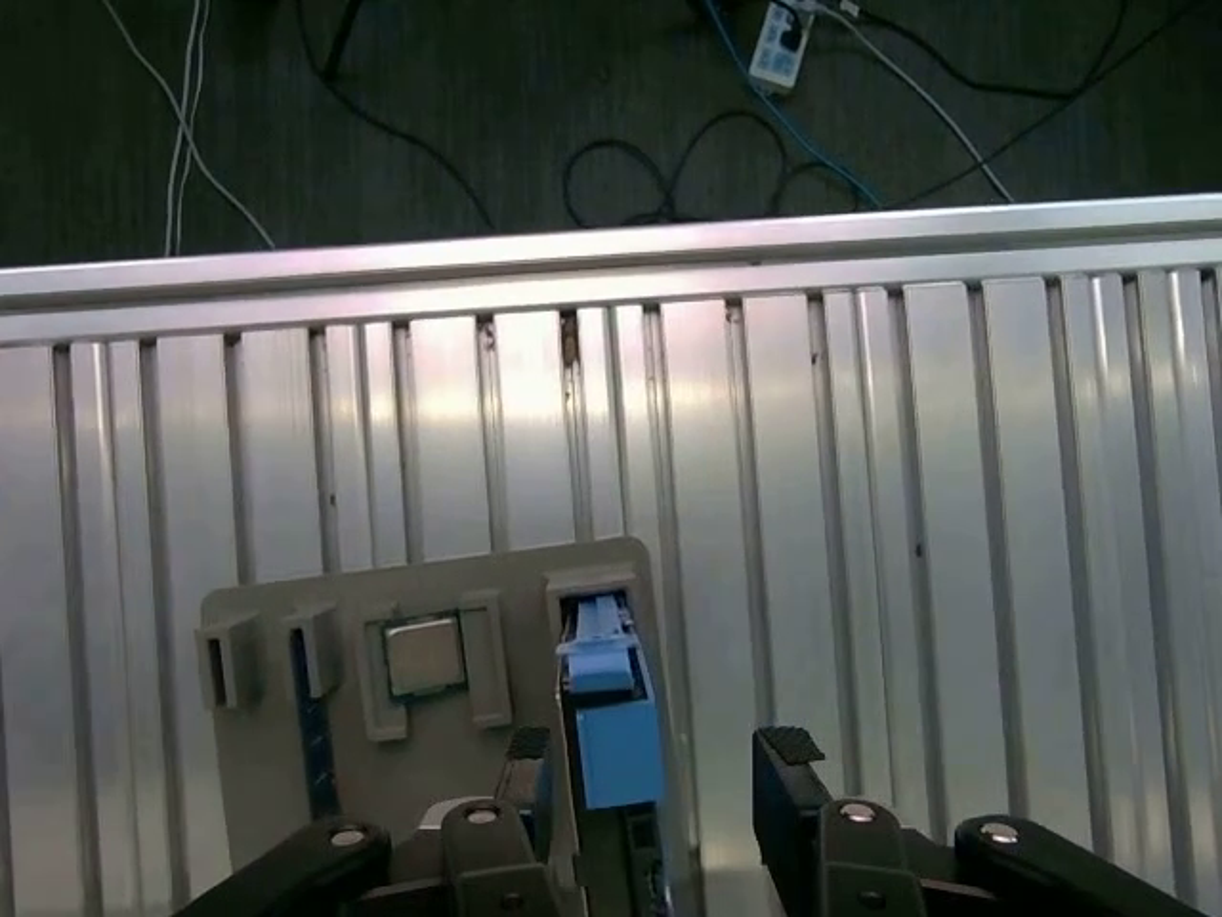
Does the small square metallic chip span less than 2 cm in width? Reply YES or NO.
NO
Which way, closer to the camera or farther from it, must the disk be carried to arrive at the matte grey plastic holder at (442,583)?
farther
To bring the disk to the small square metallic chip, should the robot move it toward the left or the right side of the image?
left
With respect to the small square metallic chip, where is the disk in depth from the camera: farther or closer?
closer
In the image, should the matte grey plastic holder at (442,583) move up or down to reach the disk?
down
